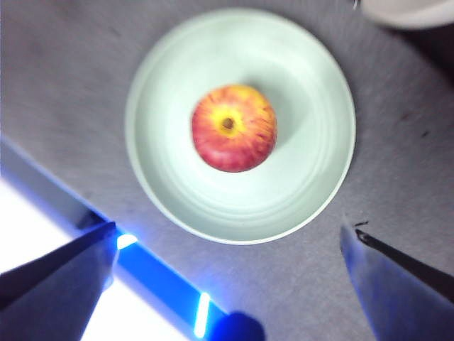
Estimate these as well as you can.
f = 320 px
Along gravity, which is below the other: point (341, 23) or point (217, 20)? point (341, 23)
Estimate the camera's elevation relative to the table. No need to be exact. 31 cm
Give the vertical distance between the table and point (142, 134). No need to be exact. 2 cm
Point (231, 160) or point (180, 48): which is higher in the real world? point (231, 160)
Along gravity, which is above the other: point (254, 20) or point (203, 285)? point (254, 20)
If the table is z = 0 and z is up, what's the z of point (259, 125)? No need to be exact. 7 cm
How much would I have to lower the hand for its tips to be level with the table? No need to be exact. 18 cm
